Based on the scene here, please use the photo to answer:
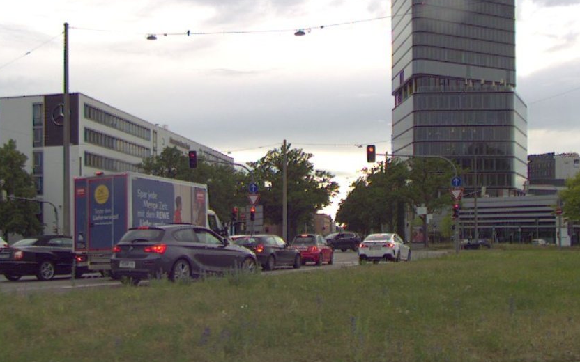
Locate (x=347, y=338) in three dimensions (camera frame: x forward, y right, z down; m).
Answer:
(6.97, 0.57, 1.54)

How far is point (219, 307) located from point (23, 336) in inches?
120

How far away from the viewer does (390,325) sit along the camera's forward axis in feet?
26.4

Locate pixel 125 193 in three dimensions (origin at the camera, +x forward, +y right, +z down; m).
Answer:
(18.69, -4.57, 0.32)

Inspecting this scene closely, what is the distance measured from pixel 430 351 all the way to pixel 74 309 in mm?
3905

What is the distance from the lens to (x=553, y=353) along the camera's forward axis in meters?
7.25

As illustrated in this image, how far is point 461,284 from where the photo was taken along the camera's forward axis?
1248 centimetres

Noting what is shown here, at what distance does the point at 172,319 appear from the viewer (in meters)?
7.06

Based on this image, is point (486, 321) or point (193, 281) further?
point (193, 281)

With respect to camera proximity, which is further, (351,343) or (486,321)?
(486,321)

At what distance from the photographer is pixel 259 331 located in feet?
23.6

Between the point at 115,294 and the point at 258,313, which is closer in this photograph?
the point at 258,313

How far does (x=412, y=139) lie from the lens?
139 ft

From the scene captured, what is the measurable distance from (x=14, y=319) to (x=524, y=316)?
6.28m

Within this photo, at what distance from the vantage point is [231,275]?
13014 mm

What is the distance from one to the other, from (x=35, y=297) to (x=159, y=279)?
3.90 metres

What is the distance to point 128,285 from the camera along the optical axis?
35.1 feet

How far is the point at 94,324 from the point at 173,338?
1.14m

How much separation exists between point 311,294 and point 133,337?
469 cm

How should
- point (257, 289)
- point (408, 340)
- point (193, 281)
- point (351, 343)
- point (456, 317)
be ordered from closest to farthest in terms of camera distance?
point (408, 340)
point (351, 343)
point (456, 317)
point (257, 289)
point (193, 281)

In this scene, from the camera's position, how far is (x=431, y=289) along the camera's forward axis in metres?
11.8

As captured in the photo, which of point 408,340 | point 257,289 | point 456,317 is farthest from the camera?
point 257,289

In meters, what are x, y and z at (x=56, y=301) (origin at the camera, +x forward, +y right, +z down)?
(8.57, -3.02, 1.50)
